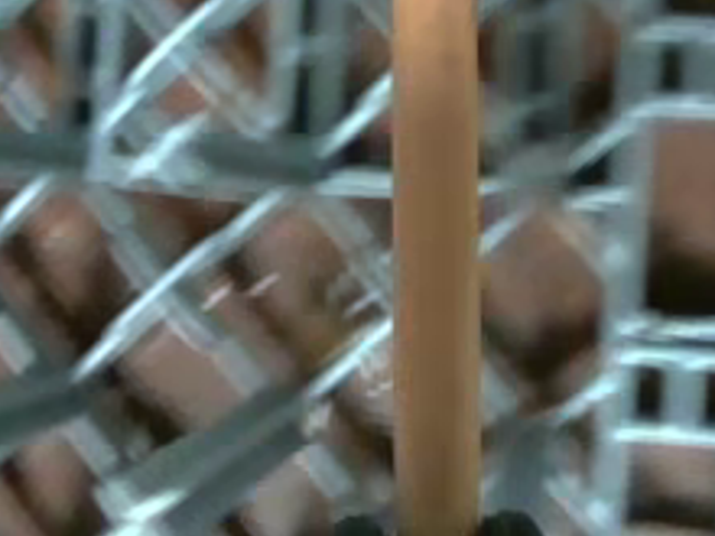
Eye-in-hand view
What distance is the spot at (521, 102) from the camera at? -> 21.5 cm
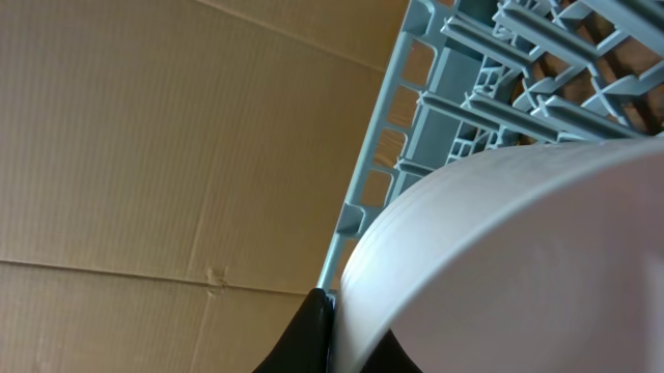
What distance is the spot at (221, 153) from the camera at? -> 45.9 cm
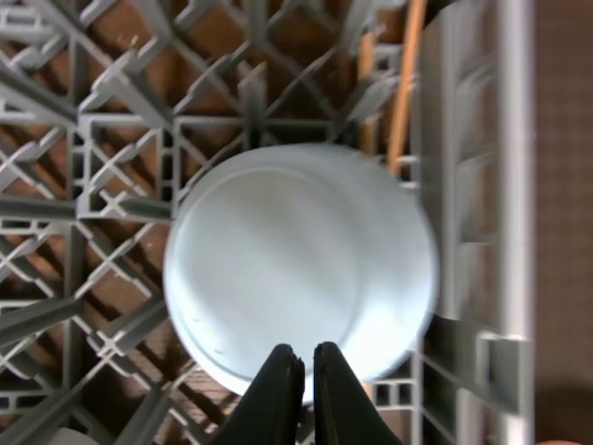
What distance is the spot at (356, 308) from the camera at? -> 14.7 cm
